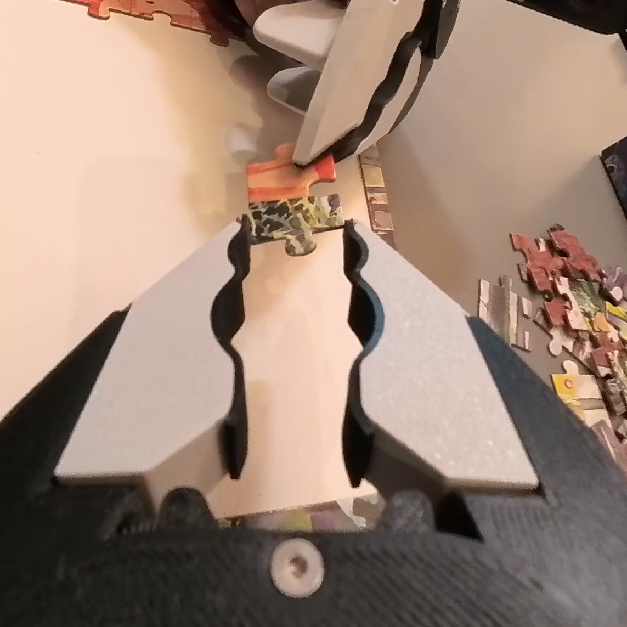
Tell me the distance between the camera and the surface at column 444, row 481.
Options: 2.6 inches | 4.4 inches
2.6 inches
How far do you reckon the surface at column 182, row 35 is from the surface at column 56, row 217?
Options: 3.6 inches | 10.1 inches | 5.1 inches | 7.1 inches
5.1 inches
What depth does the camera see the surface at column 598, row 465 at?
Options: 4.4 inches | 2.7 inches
2.7 inches
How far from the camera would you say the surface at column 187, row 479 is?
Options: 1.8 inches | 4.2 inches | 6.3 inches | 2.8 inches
2.8 inches
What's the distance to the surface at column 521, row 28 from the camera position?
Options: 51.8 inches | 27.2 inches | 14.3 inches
14.3 inches
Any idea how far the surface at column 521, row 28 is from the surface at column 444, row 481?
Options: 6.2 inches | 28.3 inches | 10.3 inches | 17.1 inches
17.1 inches
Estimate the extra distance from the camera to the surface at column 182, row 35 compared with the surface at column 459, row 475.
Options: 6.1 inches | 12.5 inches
6.1 inches
